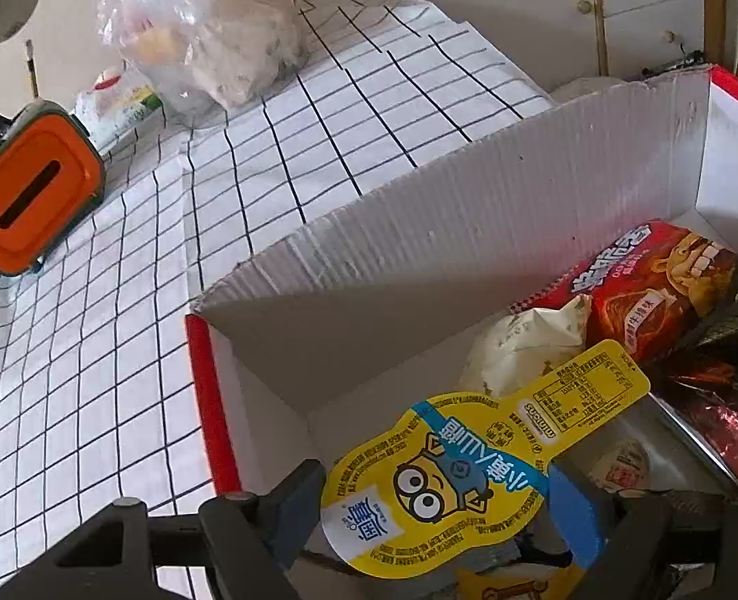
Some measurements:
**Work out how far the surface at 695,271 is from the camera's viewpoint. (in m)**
0.187

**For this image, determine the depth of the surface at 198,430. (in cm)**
32.3

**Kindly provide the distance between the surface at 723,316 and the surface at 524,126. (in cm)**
11.6

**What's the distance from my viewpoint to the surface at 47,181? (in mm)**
520

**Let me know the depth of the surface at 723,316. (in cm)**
15.2

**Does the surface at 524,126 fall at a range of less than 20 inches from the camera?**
yes

